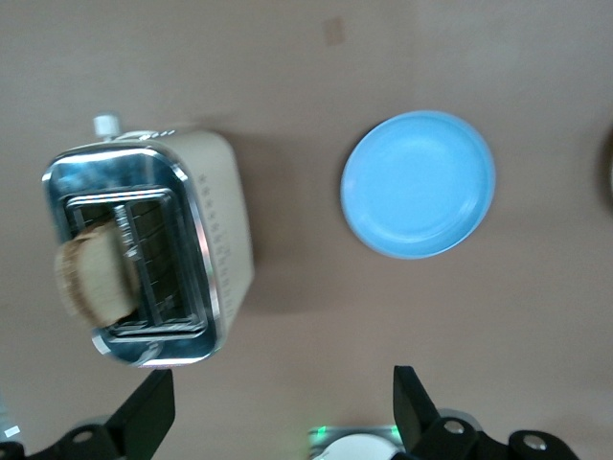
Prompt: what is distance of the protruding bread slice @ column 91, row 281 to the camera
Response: 35.1 cm

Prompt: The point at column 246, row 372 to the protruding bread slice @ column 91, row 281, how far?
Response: 36.5 cm

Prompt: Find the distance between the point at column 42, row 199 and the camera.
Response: 55.1 cm

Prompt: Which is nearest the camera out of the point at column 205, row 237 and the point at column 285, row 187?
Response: the point at column 205, row 237

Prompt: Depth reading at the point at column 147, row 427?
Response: 12.6 cm

